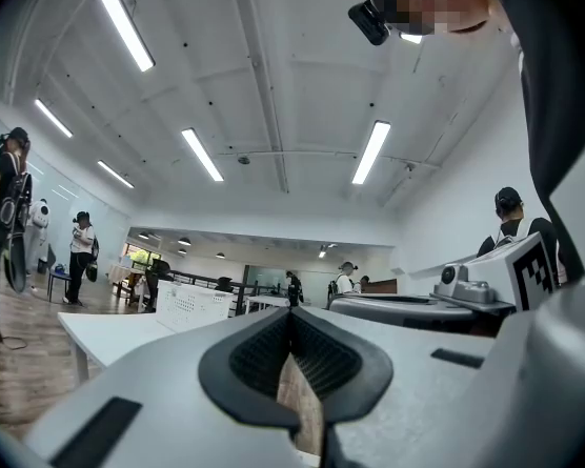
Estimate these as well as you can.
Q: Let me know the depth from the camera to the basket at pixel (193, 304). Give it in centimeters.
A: 59.0 centimeters
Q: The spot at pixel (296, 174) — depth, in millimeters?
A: 3565 millimeters
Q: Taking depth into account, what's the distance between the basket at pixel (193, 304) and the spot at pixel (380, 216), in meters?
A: 4.249 meters
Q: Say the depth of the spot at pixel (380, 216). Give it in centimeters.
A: 379.1 centimeters
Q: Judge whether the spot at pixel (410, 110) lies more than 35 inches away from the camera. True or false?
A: true
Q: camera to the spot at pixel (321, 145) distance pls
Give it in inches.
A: 108.1 inches
